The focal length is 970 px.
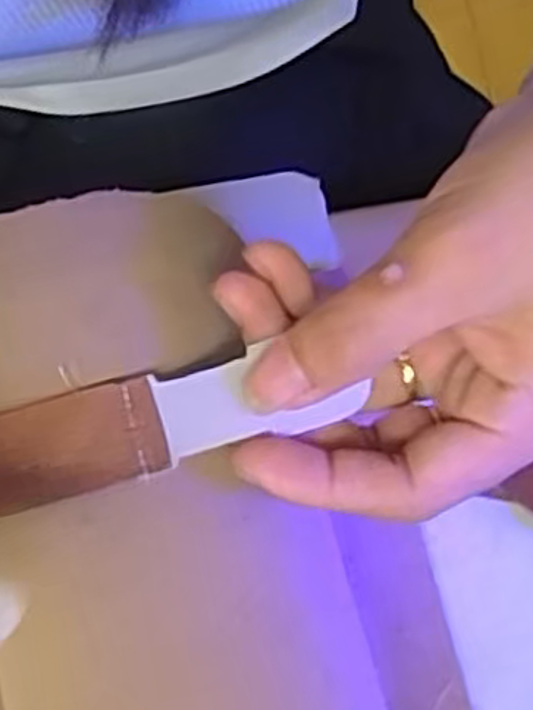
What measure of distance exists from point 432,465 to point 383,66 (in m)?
0.274

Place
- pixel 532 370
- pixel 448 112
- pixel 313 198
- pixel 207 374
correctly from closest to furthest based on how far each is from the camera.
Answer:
pixel 532 370 → pixel 207 374 → pixel 313 198 → pixel 448 112

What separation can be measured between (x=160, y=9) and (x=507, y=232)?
0.108 m

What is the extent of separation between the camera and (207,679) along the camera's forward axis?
23.1 cm

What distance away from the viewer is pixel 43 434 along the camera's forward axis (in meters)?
0.238

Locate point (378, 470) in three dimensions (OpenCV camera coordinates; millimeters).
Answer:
(26, 26, 224)

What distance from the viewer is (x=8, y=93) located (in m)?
0.376

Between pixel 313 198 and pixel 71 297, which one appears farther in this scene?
pixel 313 198

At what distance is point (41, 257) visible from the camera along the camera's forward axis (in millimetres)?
250

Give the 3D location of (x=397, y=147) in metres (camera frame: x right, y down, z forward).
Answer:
(0.060, -0.096, 0.446)

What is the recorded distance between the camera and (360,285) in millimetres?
215

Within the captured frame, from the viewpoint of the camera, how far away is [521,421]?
216 millimetres

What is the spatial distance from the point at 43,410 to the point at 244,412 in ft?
0.166

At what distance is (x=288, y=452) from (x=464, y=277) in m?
0.058

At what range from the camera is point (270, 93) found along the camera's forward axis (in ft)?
1.384

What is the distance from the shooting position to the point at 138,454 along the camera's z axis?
0.767 ft

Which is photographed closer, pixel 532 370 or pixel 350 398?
pixel 532 370

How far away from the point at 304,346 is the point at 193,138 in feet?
0.698

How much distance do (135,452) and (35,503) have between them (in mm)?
28

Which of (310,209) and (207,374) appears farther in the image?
(310,209)

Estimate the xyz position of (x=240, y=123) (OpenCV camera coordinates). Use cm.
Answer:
(-1.2, -10.0, 41.7)

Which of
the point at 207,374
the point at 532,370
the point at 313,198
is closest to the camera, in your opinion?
the point at 532,370

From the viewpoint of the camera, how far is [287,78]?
16.67 inches
